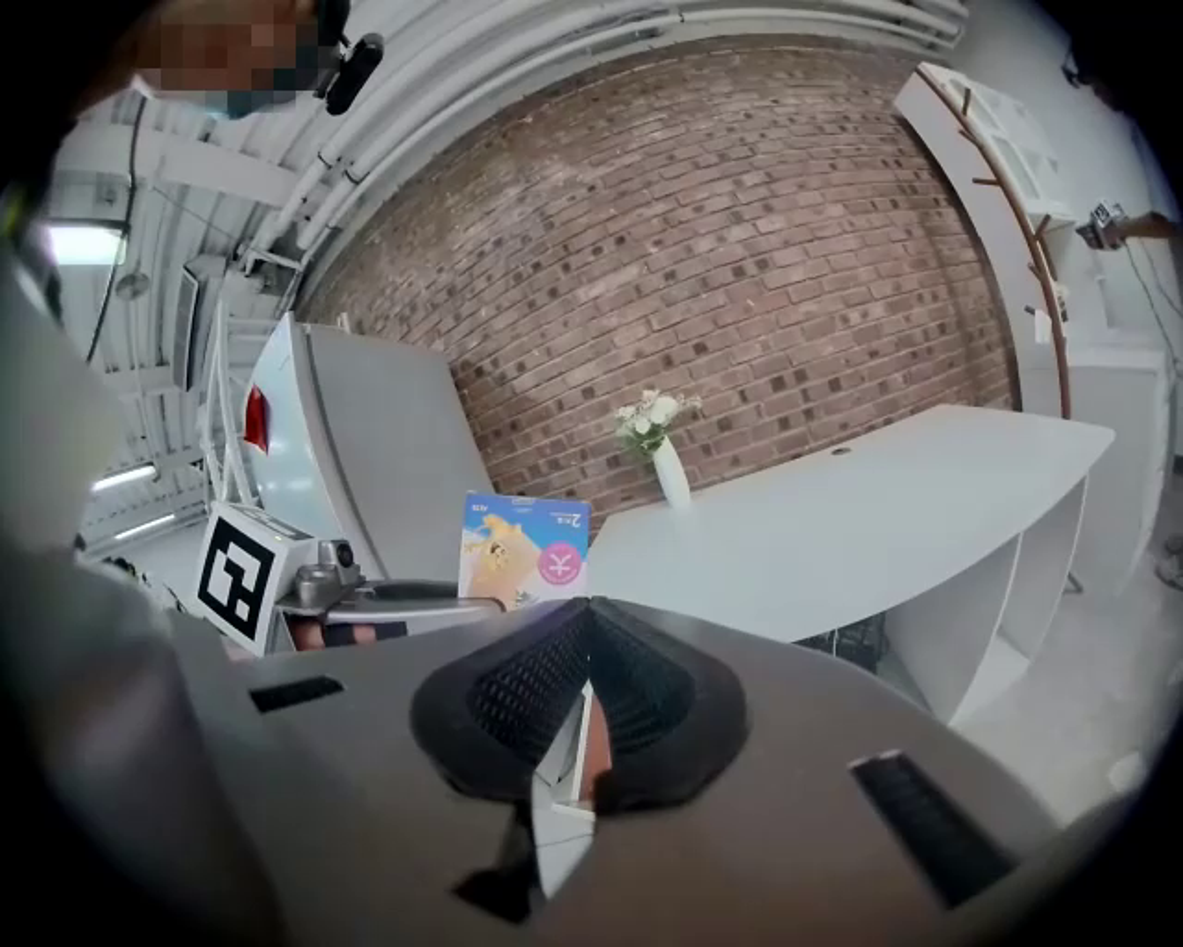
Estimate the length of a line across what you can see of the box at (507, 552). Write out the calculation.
Real size ≈ 8.5 cm
Opposite edges: (461, 549), (584, 557)
Apparent size = √((584 − 461)² + (557 − 549)²) = 123 px
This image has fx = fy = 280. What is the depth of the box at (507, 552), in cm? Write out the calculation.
Depth = focal length × real size / apparent size = 280 × 8.5 / 123 = 19.3 cm
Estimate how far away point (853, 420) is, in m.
0.655
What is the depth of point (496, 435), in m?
0.961
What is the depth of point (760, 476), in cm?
72.6
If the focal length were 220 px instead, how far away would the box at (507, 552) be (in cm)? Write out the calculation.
Depth = focal length × real size / apparent size = 220 × 8.5 / 123 = 15.2 cm
